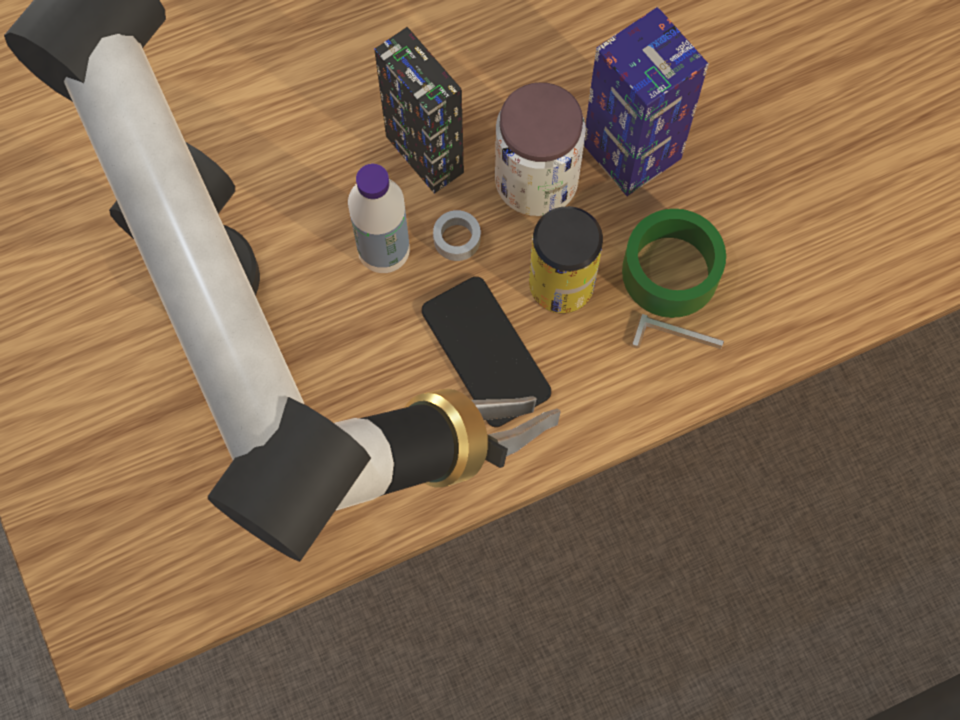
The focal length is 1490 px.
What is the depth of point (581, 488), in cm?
238.1
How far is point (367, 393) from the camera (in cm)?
146.8
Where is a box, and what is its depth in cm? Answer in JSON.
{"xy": [421, 109], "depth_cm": 137.9}
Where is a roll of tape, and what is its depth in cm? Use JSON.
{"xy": [451, 221], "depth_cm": 151.4}
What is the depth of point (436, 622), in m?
2.313
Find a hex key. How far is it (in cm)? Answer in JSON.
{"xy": [671, 330], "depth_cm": 148.0}
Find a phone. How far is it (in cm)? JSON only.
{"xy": [484, 345], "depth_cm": 147.5}
